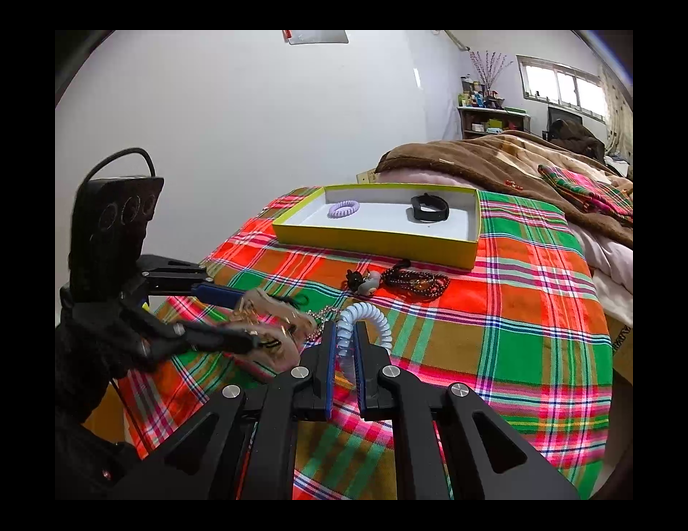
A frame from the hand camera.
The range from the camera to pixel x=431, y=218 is 0.276 meters.
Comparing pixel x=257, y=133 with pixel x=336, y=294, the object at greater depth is pixel x=257, y=133.
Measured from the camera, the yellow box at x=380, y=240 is 0.235 meters away.
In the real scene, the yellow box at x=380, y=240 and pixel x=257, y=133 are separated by 0.934 meters, point to point.
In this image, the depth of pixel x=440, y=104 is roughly 1.393 meters.
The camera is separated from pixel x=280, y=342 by 0.138 meters.
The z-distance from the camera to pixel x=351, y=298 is 0.208 meters.
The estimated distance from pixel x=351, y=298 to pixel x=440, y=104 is 2.109 meters.
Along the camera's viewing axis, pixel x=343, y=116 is 1.012 meters out.
